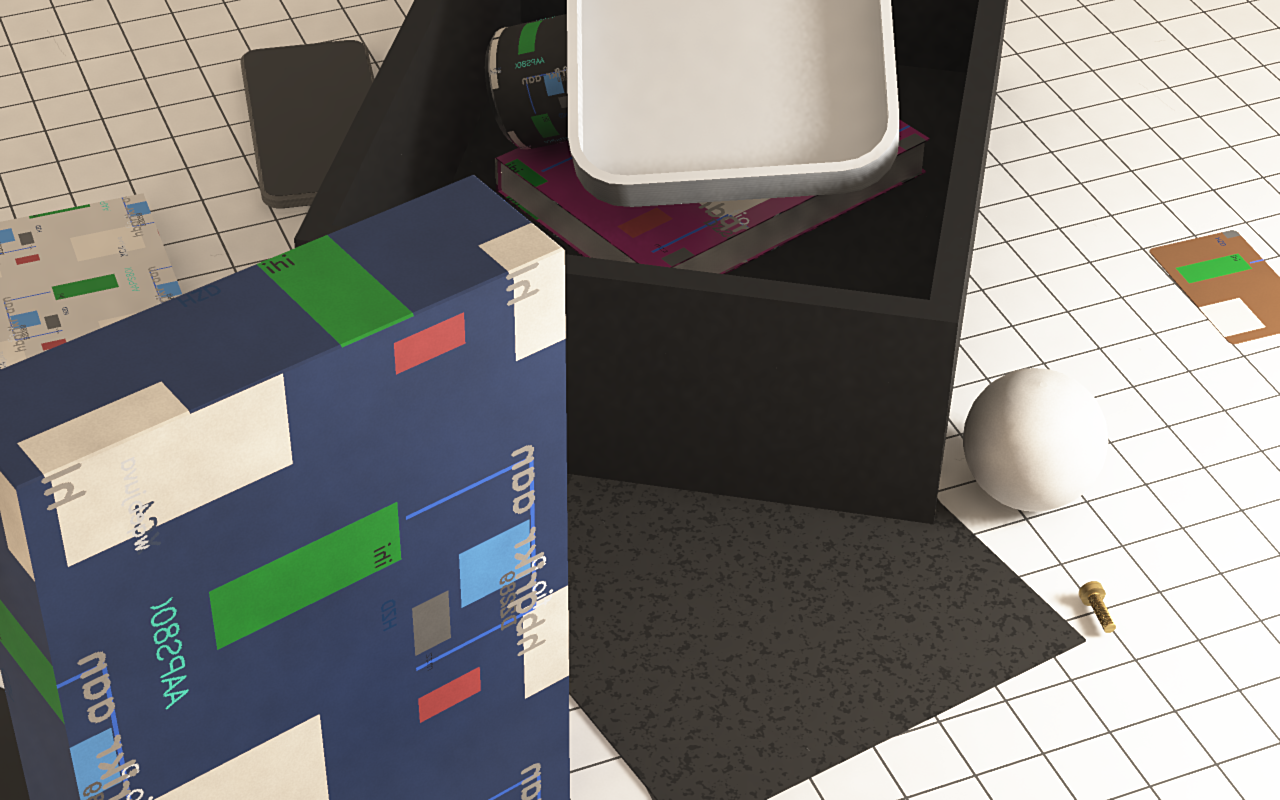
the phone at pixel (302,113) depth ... 4.5 ft
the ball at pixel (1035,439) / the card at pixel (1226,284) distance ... 0.8 ft
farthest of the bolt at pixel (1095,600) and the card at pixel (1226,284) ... The card
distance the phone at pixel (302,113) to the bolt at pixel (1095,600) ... 1.8 ft
